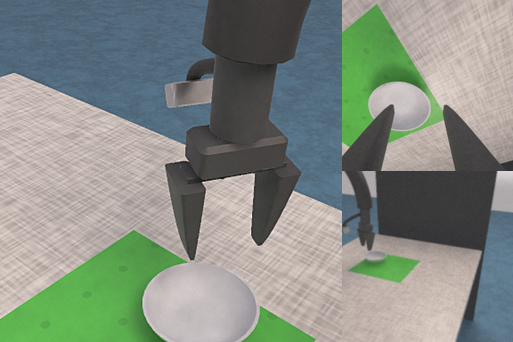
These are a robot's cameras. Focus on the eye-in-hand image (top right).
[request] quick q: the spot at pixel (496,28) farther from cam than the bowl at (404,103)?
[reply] no
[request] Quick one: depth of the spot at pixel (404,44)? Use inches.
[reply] 6.1 inches
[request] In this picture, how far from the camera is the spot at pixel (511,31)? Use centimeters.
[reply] 16.1 centimeters
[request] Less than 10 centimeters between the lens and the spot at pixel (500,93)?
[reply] no
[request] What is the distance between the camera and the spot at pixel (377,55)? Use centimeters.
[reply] 15.7 centimeters
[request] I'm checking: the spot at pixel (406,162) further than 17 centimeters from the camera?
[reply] yes
